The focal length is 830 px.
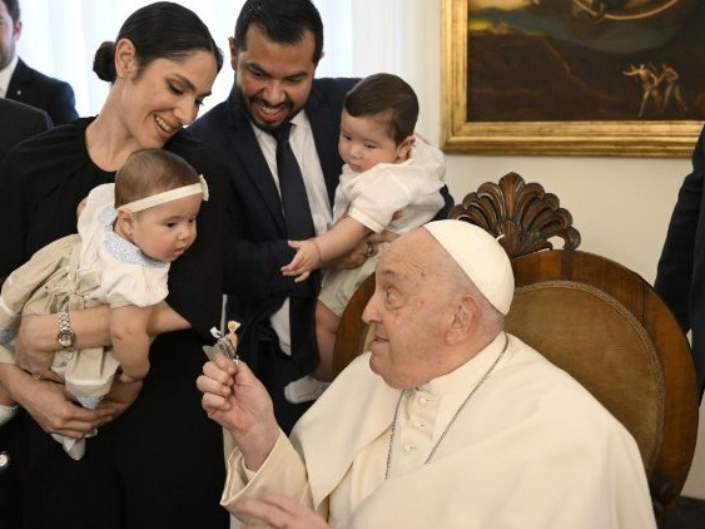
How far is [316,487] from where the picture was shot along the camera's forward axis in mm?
2166

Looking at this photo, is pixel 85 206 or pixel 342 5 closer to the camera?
pixel 85 206

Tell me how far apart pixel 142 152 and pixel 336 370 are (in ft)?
2.92

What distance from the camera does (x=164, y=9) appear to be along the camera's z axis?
2184mm

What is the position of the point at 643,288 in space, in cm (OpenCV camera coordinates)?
(71, 6, 205)

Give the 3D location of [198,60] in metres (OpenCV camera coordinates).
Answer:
(-0.41, -0.54, 2.18)

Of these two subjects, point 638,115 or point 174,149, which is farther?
point 638,115

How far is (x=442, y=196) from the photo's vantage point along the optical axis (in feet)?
10.0

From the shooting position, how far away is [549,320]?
2.20 m

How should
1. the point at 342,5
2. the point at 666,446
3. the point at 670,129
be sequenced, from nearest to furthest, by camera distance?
the point at 666,446 → the point at 670,129 → the point at 342,5

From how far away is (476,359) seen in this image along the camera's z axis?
2.08 metres

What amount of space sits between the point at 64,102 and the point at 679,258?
3.38 meters

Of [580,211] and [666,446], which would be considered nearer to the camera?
[666,446]

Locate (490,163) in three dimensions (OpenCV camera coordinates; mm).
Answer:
(678, -497, 4087)

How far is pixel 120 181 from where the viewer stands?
2.09 metres

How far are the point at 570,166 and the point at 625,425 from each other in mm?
2087

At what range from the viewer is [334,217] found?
297 centimetres

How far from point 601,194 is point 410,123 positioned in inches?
56.0

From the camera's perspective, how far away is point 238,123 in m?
2.88

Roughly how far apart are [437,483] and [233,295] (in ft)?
3.86

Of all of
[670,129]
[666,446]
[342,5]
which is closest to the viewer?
[666,446]

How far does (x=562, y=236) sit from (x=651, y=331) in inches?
13.5

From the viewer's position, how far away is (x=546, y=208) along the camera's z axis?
2.25m
